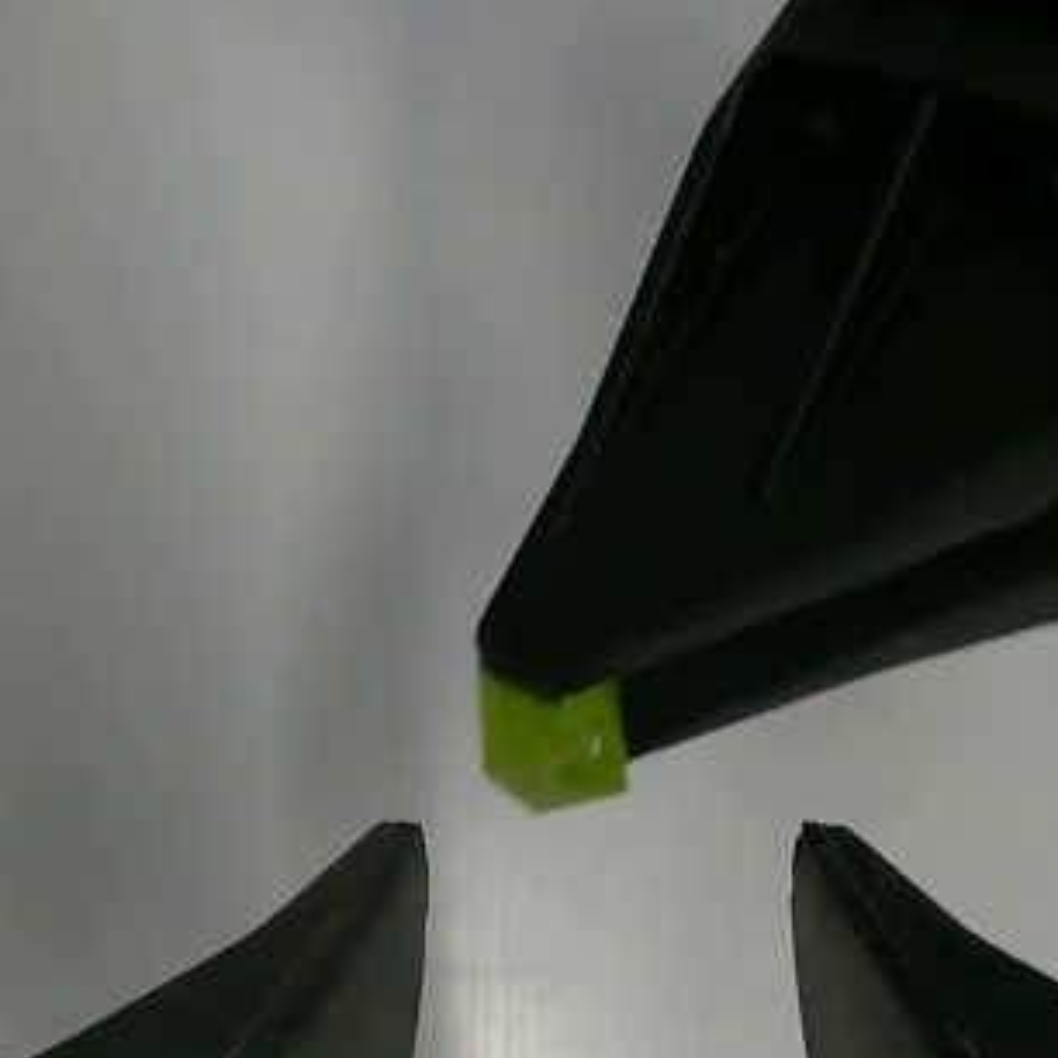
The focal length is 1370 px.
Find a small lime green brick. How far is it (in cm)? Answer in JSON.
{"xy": [554, 755], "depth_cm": 16.1}
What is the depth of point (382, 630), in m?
0.389
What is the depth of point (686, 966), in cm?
38.9
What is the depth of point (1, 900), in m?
0.352
